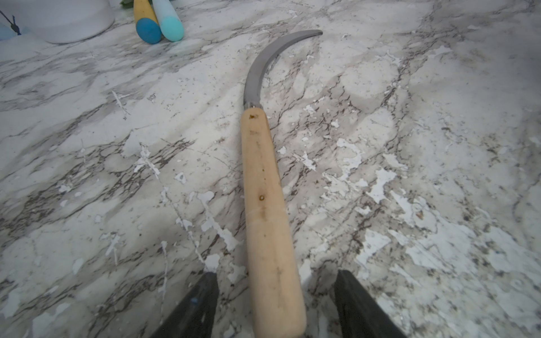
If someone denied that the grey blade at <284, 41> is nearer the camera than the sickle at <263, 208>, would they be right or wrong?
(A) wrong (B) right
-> B
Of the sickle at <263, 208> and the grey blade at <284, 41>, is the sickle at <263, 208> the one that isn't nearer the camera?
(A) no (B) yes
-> A
